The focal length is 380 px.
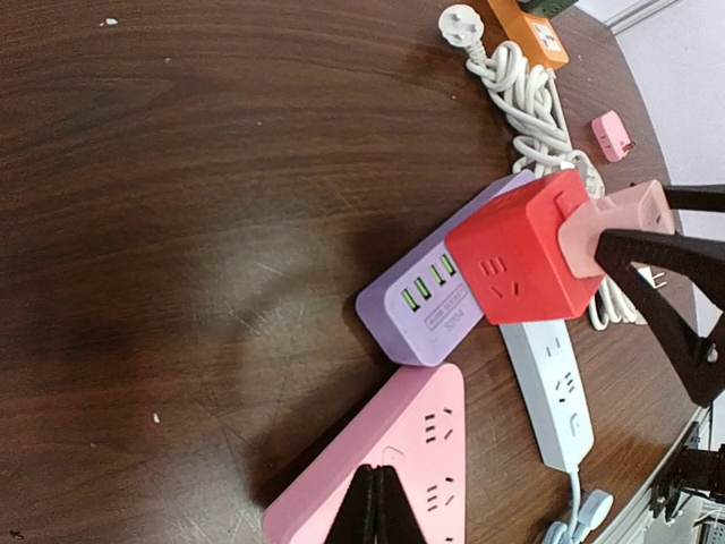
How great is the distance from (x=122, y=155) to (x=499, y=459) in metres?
0.31

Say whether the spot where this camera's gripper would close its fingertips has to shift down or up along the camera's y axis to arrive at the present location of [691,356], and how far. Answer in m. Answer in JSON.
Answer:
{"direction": "up", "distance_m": 0.025}

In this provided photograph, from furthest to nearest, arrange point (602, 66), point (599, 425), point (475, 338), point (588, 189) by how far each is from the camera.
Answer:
point (602, 66), point (599, 425), point (588, 189), point (475, 338)

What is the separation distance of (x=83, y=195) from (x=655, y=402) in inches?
23.54

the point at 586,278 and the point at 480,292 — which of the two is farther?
the point at 480,292

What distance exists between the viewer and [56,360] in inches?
5.51

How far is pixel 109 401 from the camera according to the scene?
151 mm

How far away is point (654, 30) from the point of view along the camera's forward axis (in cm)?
47.2

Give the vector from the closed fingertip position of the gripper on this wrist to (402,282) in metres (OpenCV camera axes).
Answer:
(0.014, -0.053, 0.097)

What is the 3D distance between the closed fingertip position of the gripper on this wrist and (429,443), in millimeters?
103

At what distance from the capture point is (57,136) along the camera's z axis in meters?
0.15

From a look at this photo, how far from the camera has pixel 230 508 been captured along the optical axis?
16.9cm

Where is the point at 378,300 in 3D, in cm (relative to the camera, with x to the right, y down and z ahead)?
(0.3, 0.9, 18.7)

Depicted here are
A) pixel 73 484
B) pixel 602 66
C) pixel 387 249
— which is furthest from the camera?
pixel 602 66

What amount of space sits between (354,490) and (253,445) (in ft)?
0.41

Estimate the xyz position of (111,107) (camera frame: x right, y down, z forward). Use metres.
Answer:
(-0.146, -0.098, 0.163)

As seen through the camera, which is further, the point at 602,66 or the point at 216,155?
the point at 602,66

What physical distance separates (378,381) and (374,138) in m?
0.15

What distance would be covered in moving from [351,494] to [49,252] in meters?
0.18

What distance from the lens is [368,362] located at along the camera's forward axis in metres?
0.21

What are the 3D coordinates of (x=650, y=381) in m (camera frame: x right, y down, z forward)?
(0.348, 0.123, 0.379)

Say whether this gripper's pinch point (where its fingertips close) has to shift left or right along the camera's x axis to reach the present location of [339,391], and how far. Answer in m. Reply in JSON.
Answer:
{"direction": "left", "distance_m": 0.020}

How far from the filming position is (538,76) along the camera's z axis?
0.26 metres

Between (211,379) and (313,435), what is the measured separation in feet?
0.21

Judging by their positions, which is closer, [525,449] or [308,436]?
[308,436]

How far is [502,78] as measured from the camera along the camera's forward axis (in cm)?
26.8

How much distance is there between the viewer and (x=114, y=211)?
16.2 centimetres
